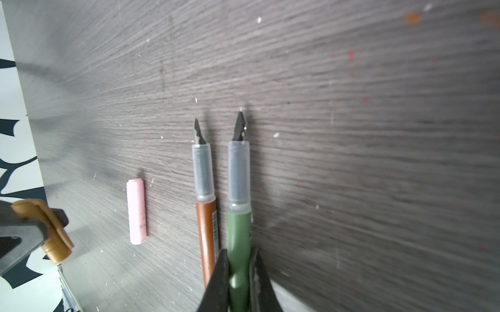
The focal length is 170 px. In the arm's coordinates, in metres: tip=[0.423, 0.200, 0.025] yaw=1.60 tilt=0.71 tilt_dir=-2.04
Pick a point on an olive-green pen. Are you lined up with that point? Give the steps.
Olive-green pen: at (238, 227)
Going straight down, the gripper lands at: (245, 250)
Offset right in the picture ≈ 0.008 m, after correcting for the viewing angle (in raw pixels, the point is left of the landing spot)
Offset up in the picture ≈ 0.023 m
Picture right, in the arm's axes = (cos(yaw), sin(yaw)) = (cos(1.60), sin(1.60)) = (-0.029, 1.000)
Picture up, in the arm's axes = (-sin(yaw), cos(yaw)) = (-1.000, -0.029)
Move = offset right · picture right + offset up · picture up = 0.008 · (-0.029, 1.000) + 0.023 · (-1.000, -0.029) = (-0.023, 0.007) m
Goal = tip + move = (0.423, 0.200) + (-0.023, 0.007) = (0.400, 0.207) m
Length of the move = √((-0.023)² + 0.007²) = 0.024 m
Lined up (within 0.02 m)? 0.024 ≥ 0.02, so no
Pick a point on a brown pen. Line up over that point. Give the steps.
Brown pen: at (207, 221)
Going straight down, the gripper lands at: (245, 250)
Offset right in the picture ≈ -0.019 m
Offset up in the picture ≈ 0.015 m
Picture right, in the arm's axes = (cos(yaw), sin(yaw)) = (cos(1.60), sin(1.60)) = (-0.029, 1.000)
Picture up, in the arm's axes = (-sin(yaw), cos(yaw)) = (-1.000, -0.029)
Move = offset right · picture right + offset up · picture up = -0.019 · (-0.029, 1.000) + 0.015 · (-1.000, -0.029) = (-0.014, -0.019) m
Goal = tip + move = (0.423, 0.200) + (-0.014, -0.019) = (0.409, 0.181) m
Length of the move = √((-0.014)² + (-0.019)²) = 0.024 m
Lined up to begin with (within 0.02 m)? 0.024 ≥ 0.02, so no
